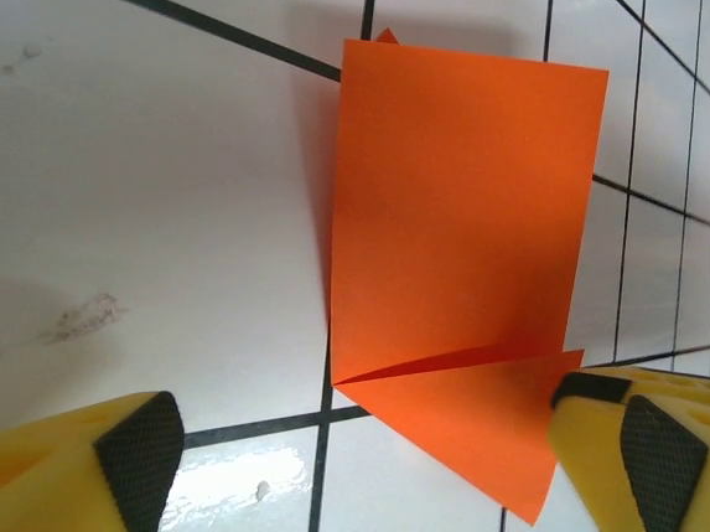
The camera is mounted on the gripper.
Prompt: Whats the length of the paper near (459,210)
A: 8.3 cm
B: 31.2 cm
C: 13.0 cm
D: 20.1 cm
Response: C

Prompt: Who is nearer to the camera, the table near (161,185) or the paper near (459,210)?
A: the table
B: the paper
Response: A

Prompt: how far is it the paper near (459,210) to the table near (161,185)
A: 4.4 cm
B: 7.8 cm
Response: B

